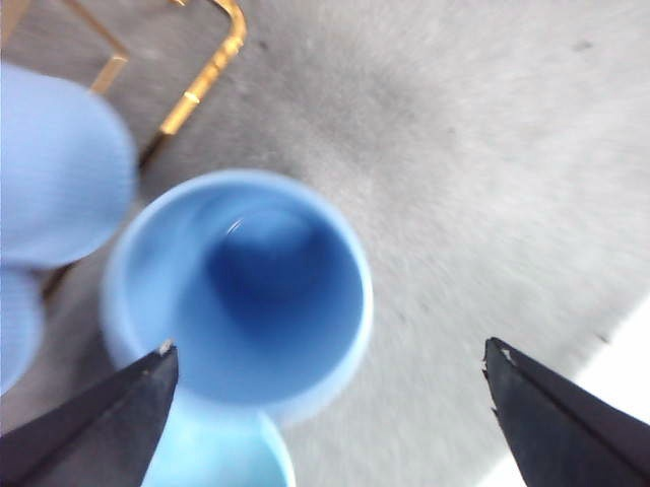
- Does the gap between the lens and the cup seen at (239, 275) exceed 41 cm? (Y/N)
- N
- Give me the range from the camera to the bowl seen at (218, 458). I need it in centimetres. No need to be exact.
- 26 cm
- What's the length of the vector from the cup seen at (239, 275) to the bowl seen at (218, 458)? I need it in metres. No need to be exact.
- 0.10 m
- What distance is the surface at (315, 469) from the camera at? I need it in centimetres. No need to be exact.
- 27 cm
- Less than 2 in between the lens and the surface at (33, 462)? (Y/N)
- N
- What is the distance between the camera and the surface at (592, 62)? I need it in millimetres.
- 245 mm
